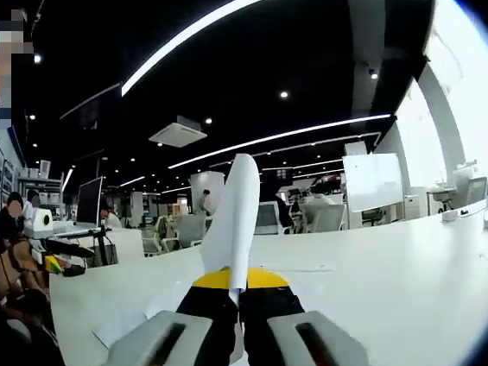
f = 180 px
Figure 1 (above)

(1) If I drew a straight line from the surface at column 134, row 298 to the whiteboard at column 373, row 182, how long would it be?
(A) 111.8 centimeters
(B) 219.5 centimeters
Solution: B
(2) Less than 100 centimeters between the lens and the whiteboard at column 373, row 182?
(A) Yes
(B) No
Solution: B
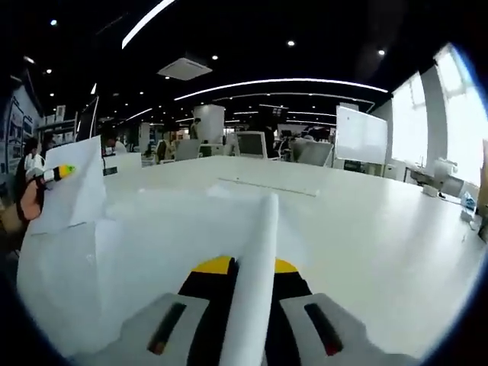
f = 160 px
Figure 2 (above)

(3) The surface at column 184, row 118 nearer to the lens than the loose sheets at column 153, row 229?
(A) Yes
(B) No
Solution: B
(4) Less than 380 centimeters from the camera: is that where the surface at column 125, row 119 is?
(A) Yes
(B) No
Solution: B
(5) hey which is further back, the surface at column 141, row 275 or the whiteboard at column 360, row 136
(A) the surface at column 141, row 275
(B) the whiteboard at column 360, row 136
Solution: B
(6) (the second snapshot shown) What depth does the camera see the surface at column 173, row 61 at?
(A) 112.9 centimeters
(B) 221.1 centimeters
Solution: B
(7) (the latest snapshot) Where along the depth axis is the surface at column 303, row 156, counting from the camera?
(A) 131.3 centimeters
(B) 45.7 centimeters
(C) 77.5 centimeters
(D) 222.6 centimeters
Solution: A
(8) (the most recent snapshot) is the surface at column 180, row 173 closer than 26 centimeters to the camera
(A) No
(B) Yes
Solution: A
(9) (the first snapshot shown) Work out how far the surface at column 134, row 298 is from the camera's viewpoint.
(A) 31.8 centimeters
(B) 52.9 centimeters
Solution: A
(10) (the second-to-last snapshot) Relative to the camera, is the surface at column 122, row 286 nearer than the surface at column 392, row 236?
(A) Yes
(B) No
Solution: A
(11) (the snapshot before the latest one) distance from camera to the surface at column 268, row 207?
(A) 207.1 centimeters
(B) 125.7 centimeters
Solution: A
